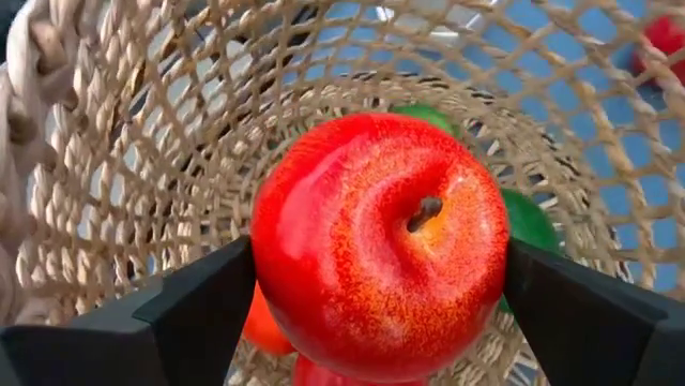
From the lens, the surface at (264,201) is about 96 mm away.
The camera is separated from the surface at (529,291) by 90 mm.
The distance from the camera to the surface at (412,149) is 96 mm.
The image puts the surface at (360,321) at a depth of 86 mm.
